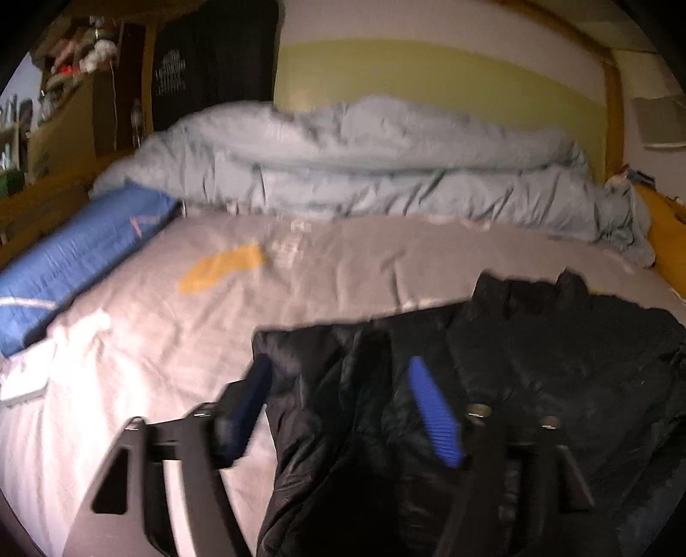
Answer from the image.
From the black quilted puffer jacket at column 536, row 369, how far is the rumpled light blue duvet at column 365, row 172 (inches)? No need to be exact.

Approximately 18 in

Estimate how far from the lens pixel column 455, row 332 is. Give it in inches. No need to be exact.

Approximately 8 in

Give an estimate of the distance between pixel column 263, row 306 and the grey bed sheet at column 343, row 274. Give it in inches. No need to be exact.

Approximately 5 in

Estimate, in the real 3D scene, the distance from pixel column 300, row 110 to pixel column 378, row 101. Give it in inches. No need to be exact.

Approximately 16 in

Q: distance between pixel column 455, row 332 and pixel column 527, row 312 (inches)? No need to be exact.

Approximately 4 in

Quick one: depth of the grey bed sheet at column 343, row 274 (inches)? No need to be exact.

Approximately 14 in

